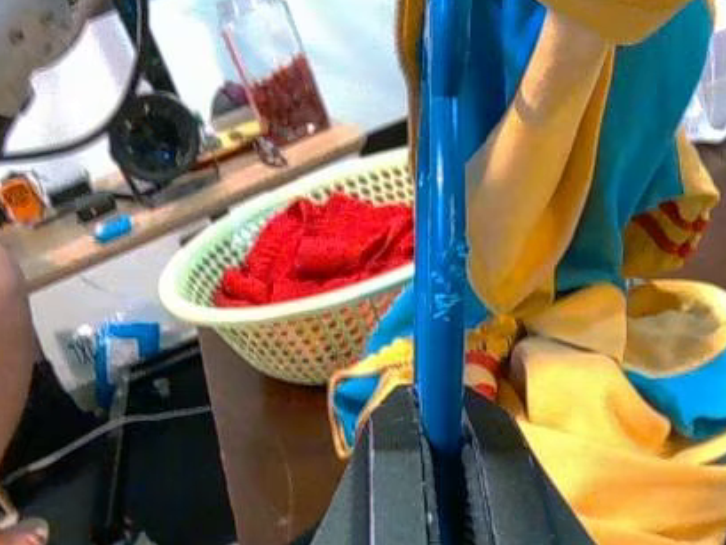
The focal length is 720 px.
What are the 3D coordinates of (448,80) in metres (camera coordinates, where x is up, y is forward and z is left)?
(0.025, 0.093, -0.011)

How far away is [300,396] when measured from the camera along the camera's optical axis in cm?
53.1

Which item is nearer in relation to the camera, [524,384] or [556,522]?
[556,522]

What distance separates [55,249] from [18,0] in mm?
904

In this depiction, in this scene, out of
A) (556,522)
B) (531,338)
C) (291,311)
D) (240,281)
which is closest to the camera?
(556,522)

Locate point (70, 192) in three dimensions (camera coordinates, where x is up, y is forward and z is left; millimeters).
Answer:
(148, 1354, 550)

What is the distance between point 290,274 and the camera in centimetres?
59.7

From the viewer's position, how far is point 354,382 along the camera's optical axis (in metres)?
0.408

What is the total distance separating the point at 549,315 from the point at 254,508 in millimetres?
223

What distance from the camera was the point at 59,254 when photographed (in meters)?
1.071

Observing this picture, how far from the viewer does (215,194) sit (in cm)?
107.9

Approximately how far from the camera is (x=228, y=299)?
60.3cm

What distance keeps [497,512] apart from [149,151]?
3.634ft

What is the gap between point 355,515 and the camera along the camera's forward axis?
76 millimetres

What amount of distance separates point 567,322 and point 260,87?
0.931 meters

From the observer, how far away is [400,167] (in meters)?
0.676

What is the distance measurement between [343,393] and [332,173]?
1.074ft

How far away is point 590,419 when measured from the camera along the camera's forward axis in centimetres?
28.0

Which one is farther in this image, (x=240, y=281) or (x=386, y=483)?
(x=240, y=281)

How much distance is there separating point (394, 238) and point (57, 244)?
2.370ft

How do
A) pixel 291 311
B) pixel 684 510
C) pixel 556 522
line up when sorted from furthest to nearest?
pixel 291 311 → pixel 684 510 → pixel 556 522

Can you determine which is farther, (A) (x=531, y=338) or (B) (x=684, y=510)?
(A) (x=531, y=338)

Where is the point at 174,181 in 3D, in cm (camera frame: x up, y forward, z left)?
(15.0, 120.9, 31.5)
